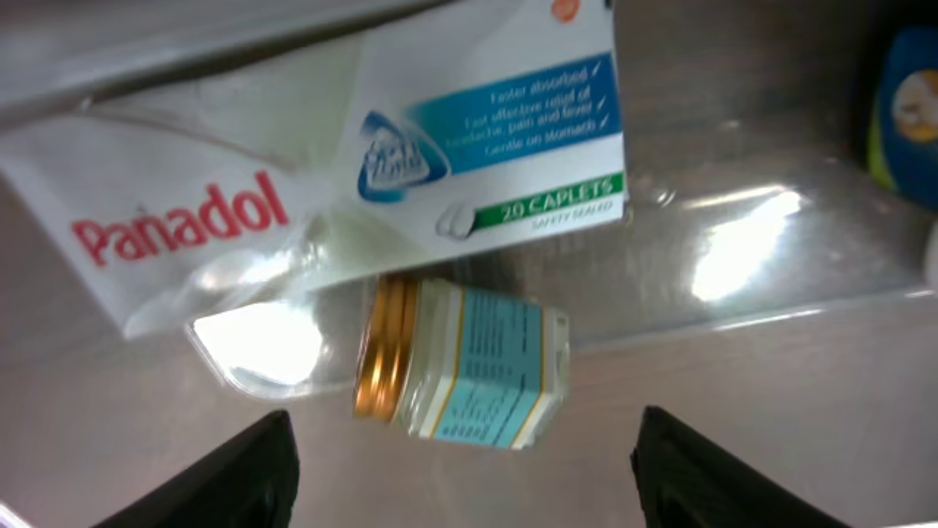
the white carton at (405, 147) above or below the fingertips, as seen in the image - above
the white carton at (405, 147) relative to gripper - left: 0.5 inches, up: 2.1 inches, forward: 0.7 inches
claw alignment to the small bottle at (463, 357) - left: 0.0 inches, up: 0.1 inches
